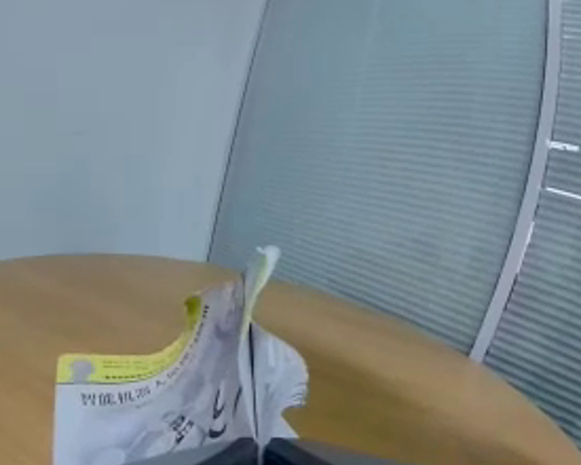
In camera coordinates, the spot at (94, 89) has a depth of 114.6 centimeters.
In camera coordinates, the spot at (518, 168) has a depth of 69.9 centimeters.
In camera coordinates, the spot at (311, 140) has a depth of 110.7 centimeters.
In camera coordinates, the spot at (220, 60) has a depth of 148.8 centimeters.
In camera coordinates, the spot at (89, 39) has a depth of 108.8 centimeters.
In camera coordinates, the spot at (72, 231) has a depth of 117.7 centimeters.
